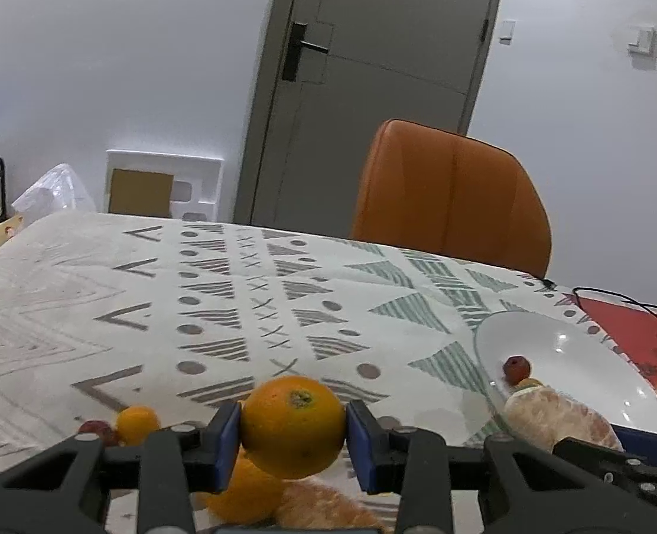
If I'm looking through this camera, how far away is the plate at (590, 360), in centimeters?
36.9
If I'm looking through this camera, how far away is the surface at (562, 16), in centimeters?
117.2
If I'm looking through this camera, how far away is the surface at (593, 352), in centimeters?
37.2
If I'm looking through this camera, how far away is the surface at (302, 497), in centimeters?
19.0
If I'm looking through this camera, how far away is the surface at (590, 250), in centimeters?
109.2
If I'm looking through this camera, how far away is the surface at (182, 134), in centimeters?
155.0
